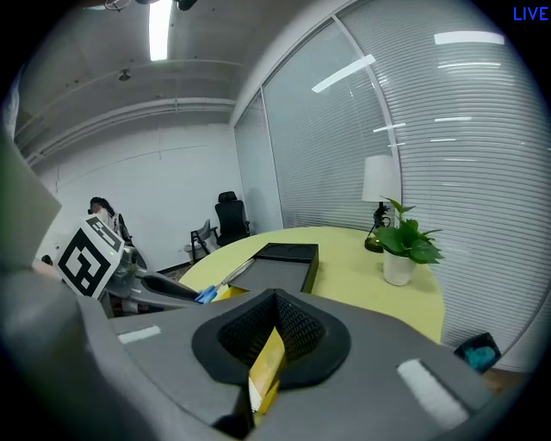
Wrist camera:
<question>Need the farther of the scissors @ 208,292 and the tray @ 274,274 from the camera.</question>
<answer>tray</answer>
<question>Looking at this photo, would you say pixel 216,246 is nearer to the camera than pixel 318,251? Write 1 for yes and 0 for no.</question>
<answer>0</answer>
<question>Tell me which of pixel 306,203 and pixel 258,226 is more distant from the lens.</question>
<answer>pixel 258,226</answer>
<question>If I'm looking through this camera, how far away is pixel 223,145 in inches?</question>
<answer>85.3</answer>
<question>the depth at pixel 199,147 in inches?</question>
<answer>77.5</answer>
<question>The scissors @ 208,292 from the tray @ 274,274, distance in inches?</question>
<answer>7.8</answer>
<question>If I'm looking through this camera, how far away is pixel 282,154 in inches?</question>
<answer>46.8</answer>
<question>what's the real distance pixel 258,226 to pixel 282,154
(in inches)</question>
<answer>47.7</answer>
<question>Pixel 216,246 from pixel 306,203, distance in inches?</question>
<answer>77.9</answer>
